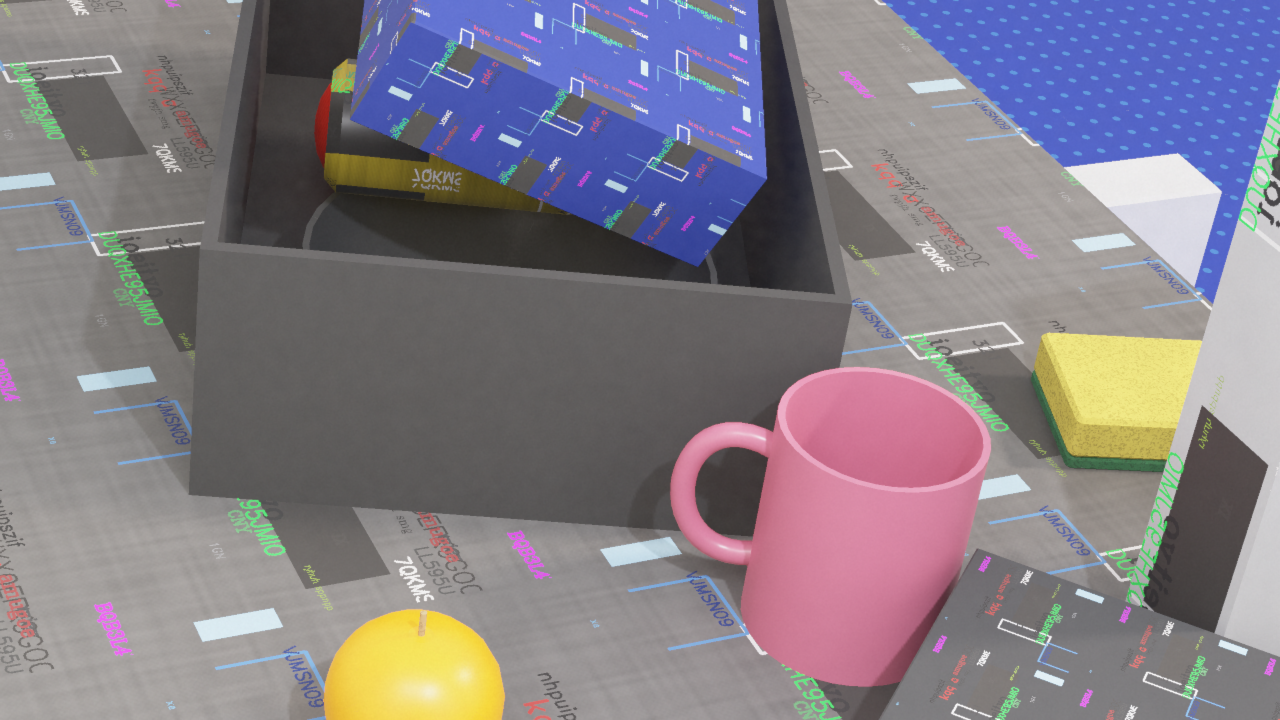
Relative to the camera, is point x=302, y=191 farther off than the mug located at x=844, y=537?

yes

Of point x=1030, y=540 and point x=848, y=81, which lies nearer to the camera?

point x=1030, y=540

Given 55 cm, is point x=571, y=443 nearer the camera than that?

no

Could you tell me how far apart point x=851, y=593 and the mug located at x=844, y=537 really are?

2.6 cm

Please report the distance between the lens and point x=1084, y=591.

101.7 cm

